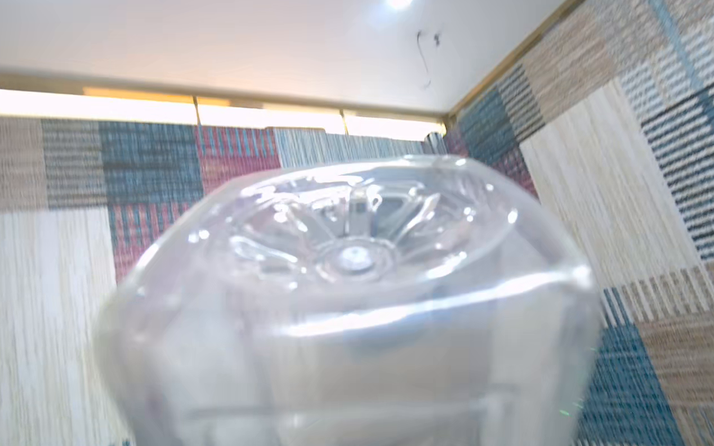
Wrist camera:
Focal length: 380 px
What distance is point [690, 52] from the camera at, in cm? 51.1 cm or so.
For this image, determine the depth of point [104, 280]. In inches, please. About 21.1 in.
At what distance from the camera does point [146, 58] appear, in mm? Close to 1982 mm.
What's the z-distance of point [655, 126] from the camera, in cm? It's roughly 55.2 cm from the lens.
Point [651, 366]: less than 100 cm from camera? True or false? True.
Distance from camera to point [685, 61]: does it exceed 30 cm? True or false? True.
